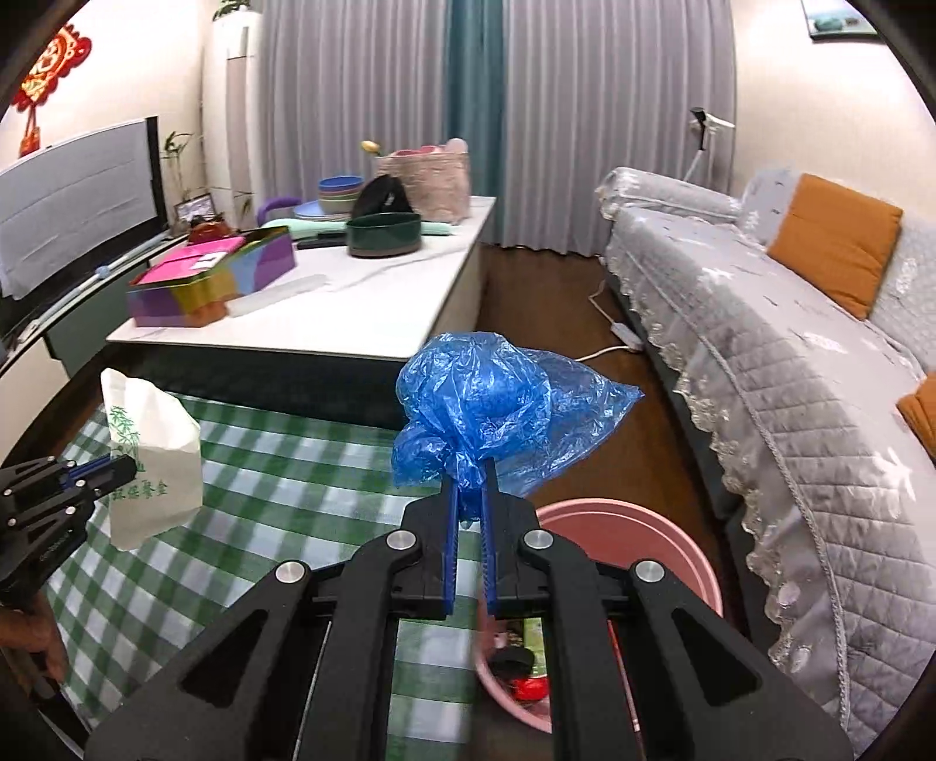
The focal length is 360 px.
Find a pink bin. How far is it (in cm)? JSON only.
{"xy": [615, 532], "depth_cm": 35.5}
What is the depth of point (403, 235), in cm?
57.7
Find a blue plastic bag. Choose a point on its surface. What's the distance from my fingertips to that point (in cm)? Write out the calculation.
Where the fingertips would meet: pixel (470, 483), depth ≈ 12.9 cm
Blue plastic bag: pixel (479, 397), depth ≈ 12.1 cm
Forward = object depth - fingertip depth = 12.1 - 12.9 = -0.8 cm
Right of the fingertips ≈ 0.3 cm
Down from the fingertips ≈ -3.2 cm
Total distance = sqrt(forward^2 + right^2 + down^2) = sqrt((-0.8)^2 + 0.3^2 + (-3.2)^2) = 3.3 cm
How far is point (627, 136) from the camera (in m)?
1.529
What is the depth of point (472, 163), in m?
1.717
